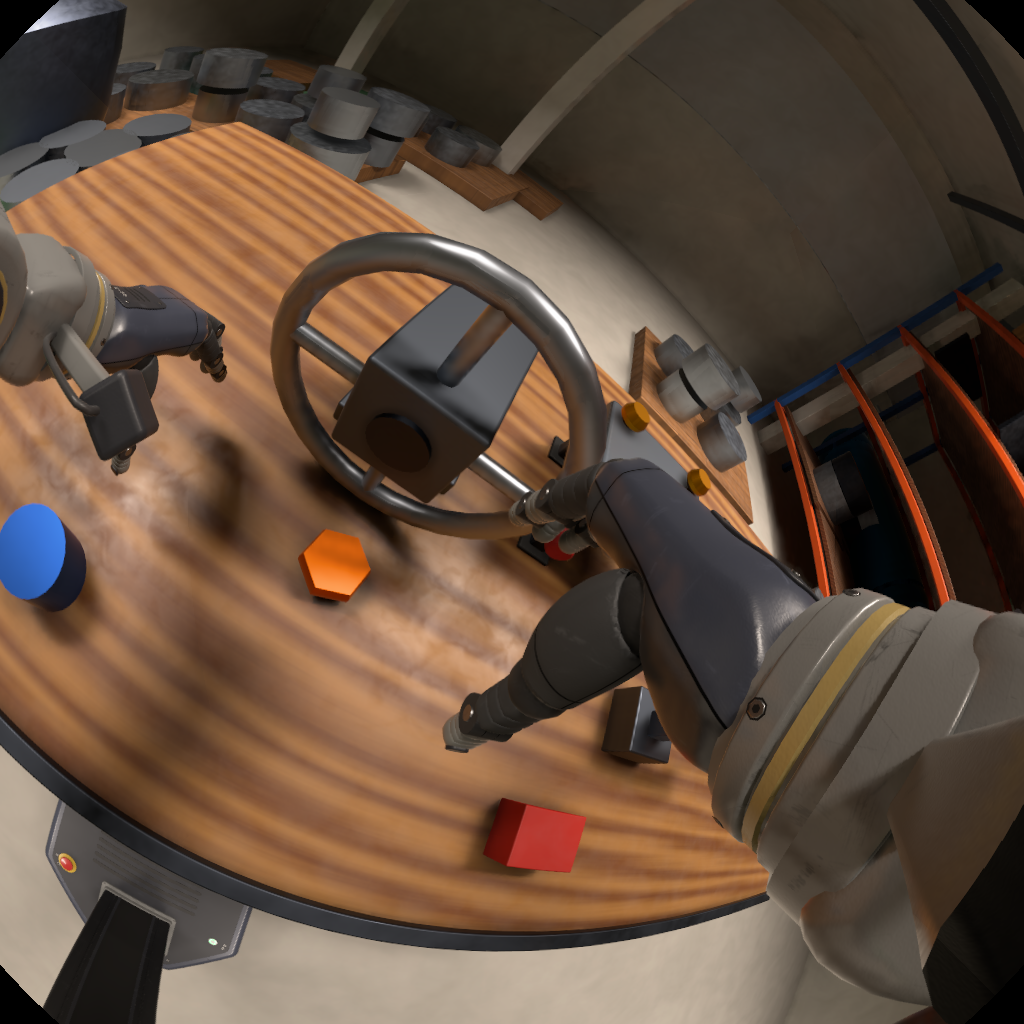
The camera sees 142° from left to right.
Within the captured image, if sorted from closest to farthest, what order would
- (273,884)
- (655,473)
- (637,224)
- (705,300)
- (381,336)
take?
(655,473), (273,884), (381,336), (637,224), (705,300)

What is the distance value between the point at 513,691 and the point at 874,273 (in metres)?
6.768

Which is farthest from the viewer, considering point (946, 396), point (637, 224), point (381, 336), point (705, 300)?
point (705, 300)

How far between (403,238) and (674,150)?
20.409 ft

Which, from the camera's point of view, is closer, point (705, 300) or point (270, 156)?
point (270, 156)

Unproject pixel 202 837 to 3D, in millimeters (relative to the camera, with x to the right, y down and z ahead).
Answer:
(-254, 267, 192)

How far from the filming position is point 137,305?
139 mm

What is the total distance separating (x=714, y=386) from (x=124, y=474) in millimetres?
2894

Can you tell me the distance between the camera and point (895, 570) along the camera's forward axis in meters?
3.149

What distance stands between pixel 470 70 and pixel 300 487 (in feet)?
22.276

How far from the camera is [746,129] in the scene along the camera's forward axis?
278.5 cm

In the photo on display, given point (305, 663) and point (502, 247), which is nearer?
point (305, 663)

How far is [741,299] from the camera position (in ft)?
16.398

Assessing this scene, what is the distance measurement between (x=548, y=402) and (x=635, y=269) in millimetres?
5280

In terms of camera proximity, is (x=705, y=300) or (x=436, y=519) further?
(x=705, y=300)

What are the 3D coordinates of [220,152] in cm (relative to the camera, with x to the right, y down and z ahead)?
(-57.6, -71.0, 43.9)

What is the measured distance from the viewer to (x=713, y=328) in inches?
217.76

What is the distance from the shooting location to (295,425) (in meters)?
0.335

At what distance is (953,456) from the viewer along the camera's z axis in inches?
128.89

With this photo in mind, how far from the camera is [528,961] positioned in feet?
2.887

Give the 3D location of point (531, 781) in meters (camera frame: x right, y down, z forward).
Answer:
(0.022, 0.302, 0.393)

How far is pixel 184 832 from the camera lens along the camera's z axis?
18.4cm

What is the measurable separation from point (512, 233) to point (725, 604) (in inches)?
144.75
